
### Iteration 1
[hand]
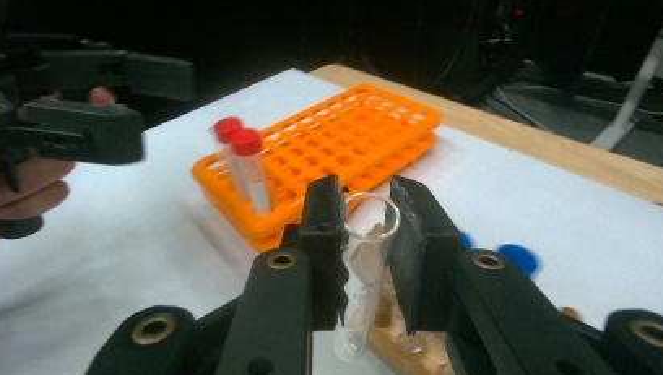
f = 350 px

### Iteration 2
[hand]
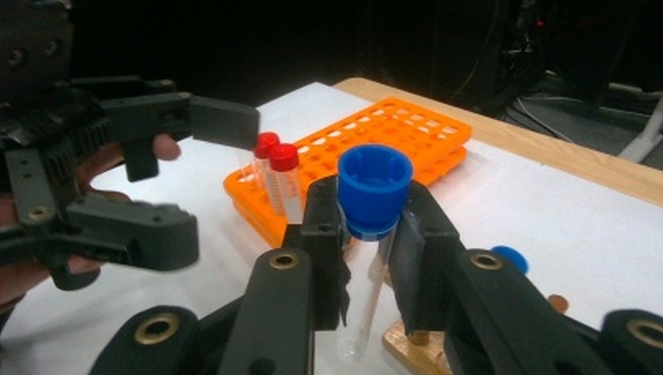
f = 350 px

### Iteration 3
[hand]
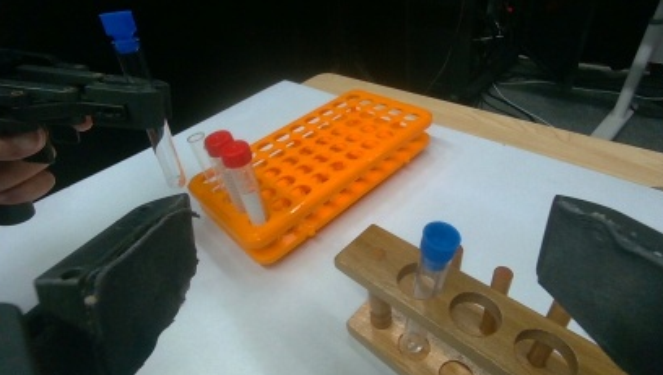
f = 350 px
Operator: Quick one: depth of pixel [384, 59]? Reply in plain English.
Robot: Close to 159.0 centimeters.
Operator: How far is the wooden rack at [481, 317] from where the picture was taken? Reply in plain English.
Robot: The depth is 17.0 centimeters.
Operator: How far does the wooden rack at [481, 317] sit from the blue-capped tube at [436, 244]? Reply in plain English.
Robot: 5.1 centimeters or so.
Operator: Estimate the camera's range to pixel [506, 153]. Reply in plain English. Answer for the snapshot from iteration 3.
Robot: Approximately 38.7 centimeters.
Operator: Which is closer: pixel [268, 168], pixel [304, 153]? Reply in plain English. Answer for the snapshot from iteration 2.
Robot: I'd say pixel [268, 168].
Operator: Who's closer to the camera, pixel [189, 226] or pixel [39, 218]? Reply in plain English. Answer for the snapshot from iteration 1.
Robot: Pixel [39, 218].
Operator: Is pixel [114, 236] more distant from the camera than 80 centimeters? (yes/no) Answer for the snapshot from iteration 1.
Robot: no
